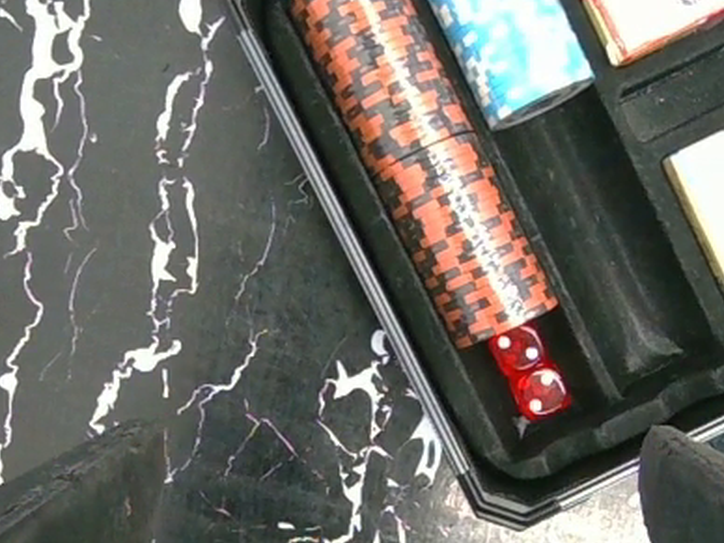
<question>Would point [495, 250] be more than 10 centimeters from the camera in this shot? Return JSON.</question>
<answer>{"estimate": true}</answer>
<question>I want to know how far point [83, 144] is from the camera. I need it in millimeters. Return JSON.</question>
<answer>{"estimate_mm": 326}</answer>
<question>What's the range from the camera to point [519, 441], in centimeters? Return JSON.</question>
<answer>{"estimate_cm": 28.8}</answer>
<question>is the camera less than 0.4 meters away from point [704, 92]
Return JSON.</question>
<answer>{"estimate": true}</answer>
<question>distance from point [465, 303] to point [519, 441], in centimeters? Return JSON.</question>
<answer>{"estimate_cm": 5.9}</answer>
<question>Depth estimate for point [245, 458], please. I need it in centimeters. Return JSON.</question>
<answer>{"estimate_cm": 31.9}</answer>
